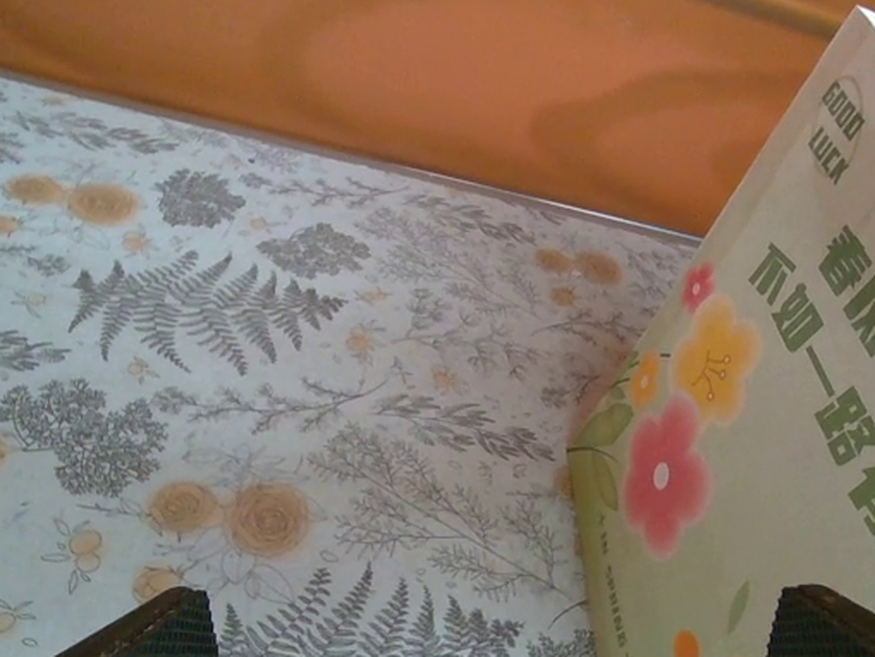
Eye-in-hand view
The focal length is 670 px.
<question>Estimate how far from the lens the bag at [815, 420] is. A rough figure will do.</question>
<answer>Approximately 214 millimeters.</answer>
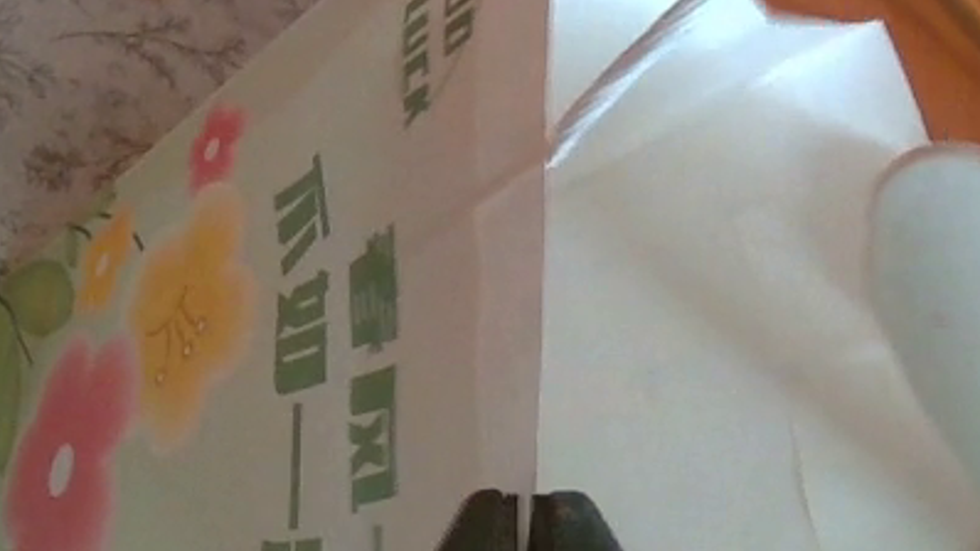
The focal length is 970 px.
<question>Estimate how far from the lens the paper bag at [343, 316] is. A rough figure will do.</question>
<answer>Approximately 156 millimeters.</answer>
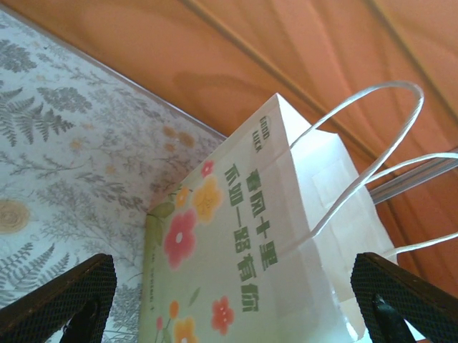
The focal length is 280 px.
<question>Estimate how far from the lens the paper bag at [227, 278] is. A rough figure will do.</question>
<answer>Approximately 229 millimeters.</answer>
